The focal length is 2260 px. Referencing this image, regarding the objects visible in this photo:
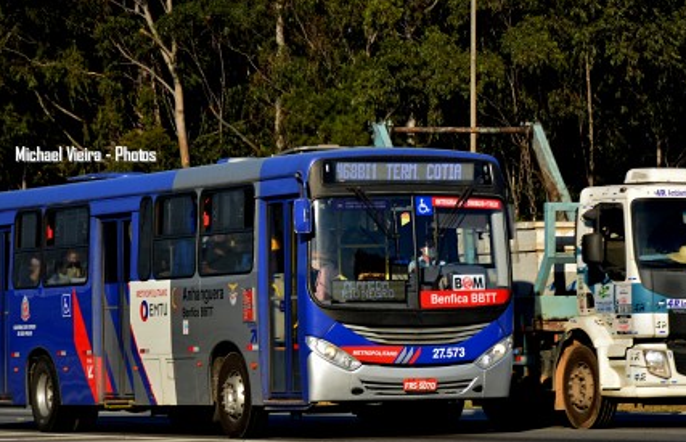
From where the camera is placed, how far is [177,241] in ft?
82.6

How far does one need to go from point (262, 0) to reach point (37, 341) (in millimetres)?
36641

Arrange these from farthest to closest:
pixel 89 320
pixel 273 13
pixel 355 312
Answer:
pixel 273 13
pixel 89 320
pixel 355 312

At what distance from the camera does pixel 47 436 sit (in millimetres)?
24677

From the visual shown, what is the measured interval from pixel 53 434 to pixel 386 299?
4.81 m

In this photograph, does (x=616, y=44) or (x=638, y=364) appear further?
(x=616, y=44)

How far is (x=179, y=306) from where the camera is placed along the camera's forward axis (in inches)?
983

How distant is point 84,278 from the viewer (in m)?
27.2

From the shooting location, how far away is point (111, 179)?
27210 millimetres

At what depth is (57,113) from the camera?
73.6m

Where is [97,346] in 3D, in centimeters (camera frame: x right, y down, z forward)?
(-289, 147, 2666)

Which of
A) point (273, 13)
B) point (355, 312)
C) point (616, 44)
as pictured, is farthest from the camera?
point (273, 13)

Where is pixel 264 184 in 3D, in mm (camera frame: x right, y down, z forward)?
(-823, -387, 23648)

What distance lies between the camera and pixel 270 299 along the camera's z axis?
2319 centimetres

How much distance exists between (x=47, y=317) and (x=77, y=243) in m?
1.14

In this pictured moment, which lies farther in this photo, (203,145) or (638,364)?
(203,145)

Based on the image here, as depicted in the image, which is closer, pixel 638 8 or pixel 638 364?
pixel 638 364

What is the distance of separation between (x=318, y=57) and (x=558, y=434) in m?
41.5

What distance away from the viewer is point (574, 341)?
23.8 m

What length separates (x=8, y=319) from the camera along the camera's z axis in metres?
29.0

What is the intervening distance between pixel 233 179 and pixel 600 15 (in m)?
30.8

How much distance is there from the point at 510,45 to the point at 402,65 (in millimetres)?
2932

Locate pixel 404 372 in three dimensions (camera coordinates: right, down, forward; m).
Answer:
(0.61, 1.51, 22.53)
